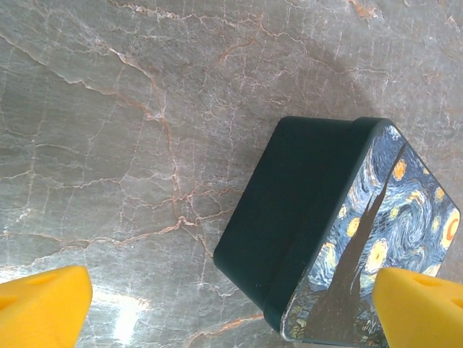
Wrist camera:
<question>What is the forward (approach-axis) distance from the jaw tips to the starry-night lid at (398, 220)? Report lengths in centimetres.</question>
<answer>8.2 centimetres more.</answer>
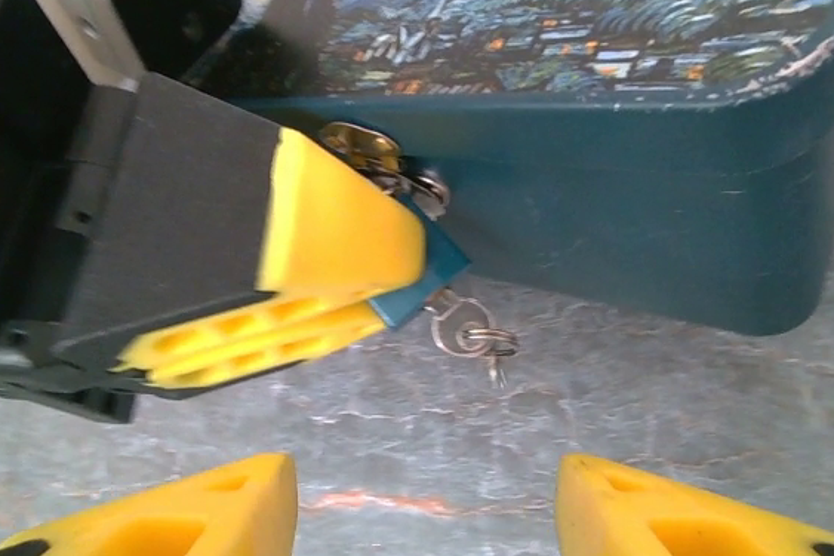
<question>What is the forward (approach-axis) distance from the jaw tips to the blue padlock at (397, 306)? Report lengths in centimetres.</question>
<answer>4.2 centimetres more.</answer>
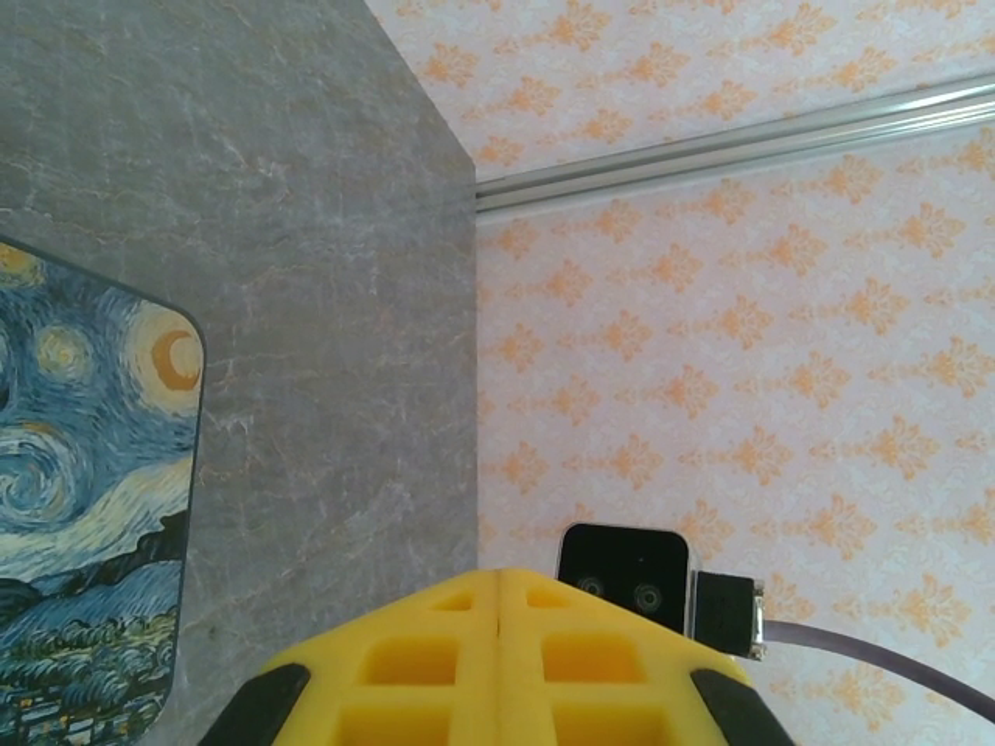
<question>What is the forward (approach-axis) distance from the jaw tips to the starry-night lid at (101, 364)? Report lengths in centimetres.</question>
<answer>8.2 centimetres more.</answer>
